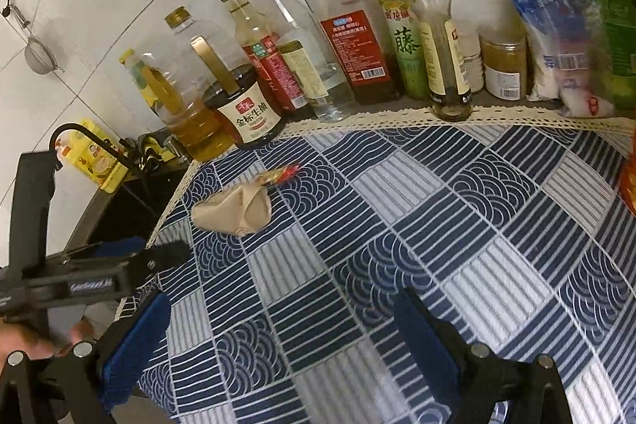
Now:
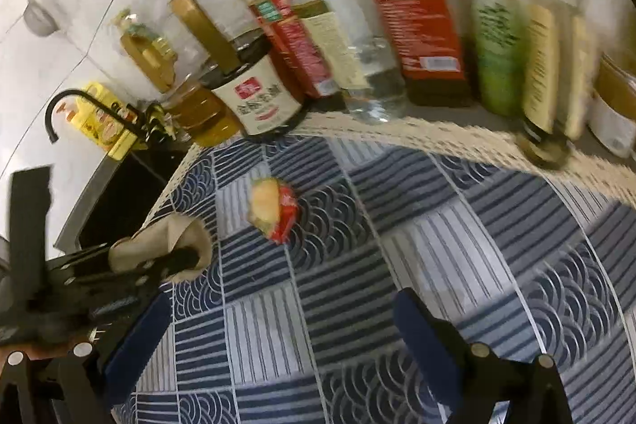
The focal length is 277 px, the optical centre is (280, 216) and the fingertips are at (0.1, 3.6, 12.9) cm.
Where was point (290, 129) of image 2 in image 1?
[274, 136]
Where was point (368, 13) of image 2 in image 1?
[325, 47]
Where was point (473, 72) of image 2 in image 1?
[397, 75]
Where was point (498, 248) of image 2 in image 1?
[430, 169]
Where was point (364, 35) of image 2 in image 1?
[322, 62]
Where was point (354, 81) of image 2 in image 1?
[319, 92]
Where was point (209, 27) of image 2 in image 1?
[218, 61]
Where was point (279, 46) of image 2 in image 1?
[265, 75]
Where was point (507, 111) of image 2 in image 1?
[422, 94]
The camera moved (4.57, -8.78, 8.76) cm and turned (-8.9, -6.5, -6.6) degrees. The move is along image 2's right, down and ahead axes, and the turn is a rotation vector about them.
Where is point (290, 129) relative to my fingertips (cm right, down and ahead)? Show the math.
Match in image 1: (274, 136)
Lens distortion: small
With the camera's turn undone = (274, 136) rotated by (8.9, 6.5, 6.6) degrees = (319, 88)
Parallax in y = 88 − 129 = -41 px
Pixels from centre = 88 − 216 = -128 px
Depth = (focal length × move down − pixels from centre × move ahead) ÷ parallax = (277 × (-8.78) − (-128) × 8.76) ÷ (-41) = (-2432.06 − (-1121.28)) ÷ (-41) = -1310.78 ÷ (-41) = 32.0 cm
Right of the camera ≈ 1.2 cm
Down from the camera ≈ -10.4 cm
From the fingertips = (right, down, depth) − fingertips = (1.2, -10.4, 32.0) − (0.1, 3.6, 12.9) = (1.1, -14.0, 19.1) cm
Between the fingers? no
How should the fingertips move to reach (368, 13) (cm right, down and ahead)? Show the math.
Match in image 1: (325, 47)
Lens distortion: too large to triangulate
Depth ≈ 17.1 cm
Right of the camera ≈ 7.2 cm
Down from the camera ≈ -16.4 cm
From the fingertips = (right, down, depth) − fingertips = (7.2, -16.4, 17.1) − (0.1, 3.6, 12.9) = (7.1, -20.0, 4.2) cm
Between the fingers? no
